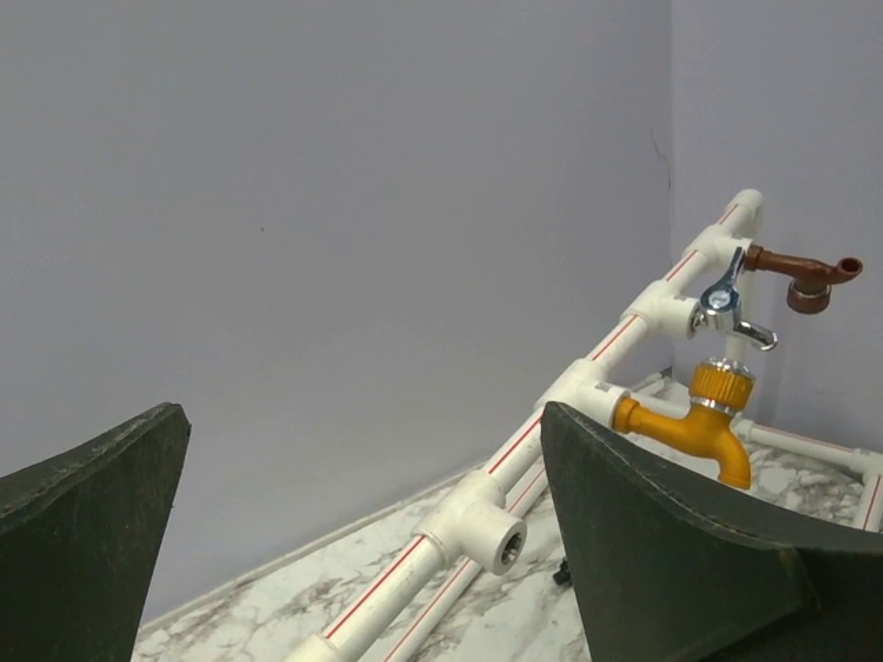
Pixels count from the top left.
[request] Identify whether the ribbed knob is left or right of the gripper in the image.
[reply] right
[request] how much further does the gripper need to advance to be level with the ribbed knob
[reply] 16.0 cm
